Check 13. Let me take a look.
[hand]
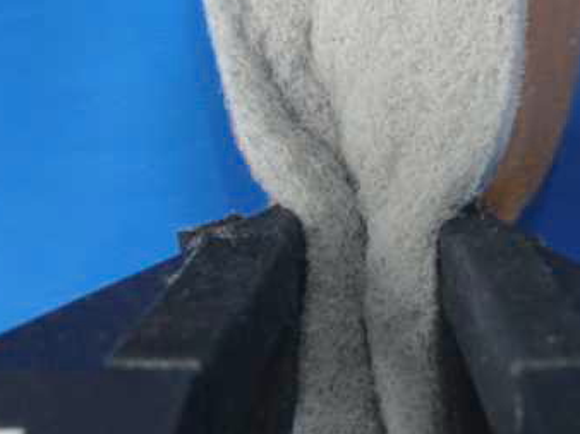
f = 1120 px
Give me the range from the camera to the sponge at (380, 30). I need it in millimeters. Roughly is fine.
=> 153 mm
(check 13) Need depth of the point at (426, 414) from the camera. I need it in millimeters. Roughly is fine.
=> 156 mm
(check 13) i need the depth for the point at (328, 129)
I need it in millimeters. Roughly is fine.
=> 158 mm
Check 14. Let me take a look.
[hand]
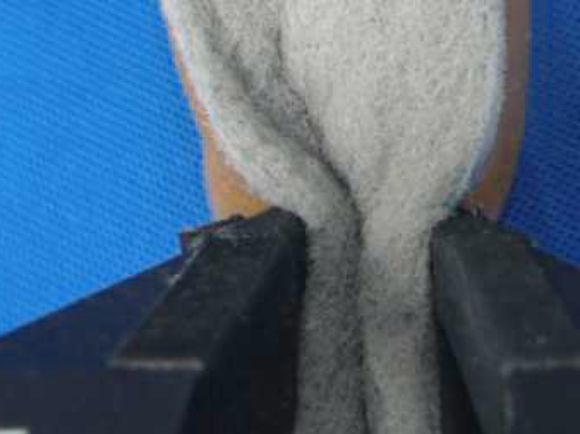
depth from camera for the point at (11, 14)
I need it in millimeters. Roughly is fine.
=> 191 mm
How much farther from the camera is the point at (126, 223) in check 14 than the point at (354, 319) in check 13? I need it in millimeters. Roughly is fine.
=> 28 mm
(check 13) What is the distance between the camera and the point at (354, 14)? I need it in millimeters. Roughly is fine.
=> 154 mm
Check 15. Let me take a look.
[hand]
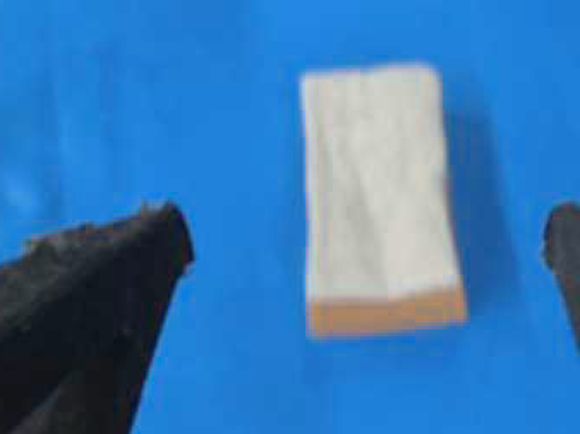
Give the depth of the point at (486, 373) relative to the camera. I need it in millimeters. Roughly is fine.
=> 406 mm
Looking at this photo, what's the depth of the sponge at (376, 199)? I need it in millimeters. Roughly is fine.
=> 426 mm
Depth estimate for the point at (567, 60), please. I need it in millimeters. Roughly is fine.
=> 472 mm
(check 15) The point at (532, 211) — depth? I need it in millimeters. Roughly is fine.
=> 437 mm
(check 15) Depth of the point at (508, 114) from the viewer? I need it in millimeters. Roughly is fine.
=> 463 mm
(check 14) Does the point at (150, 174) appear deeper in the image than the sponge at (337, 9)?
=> yes
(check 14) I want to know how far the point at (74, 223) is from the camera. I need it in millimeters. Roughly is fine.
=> 188 mm
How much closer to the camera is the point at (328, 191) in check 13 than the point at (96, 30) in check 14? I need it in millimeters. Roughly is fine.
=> 32 mm
